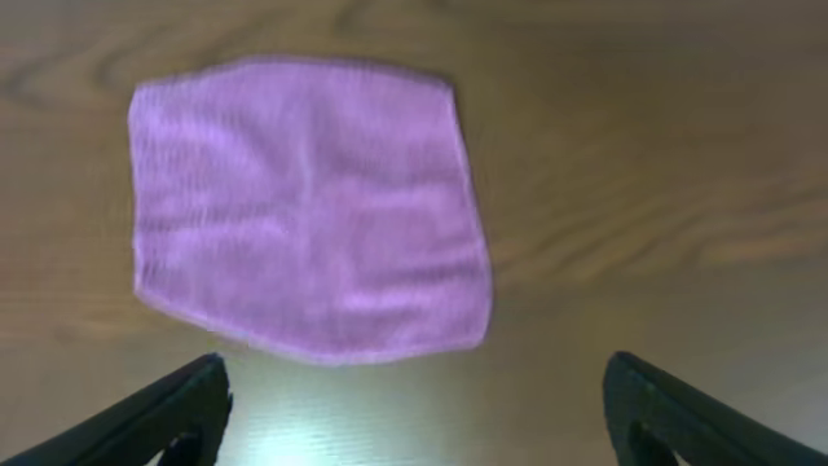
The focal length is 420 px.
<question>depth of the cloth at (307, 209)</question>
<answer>372 millimeters from the camera.</answer>
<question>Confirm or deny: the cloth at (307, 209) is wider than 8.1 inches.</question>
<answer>Yes</answer>
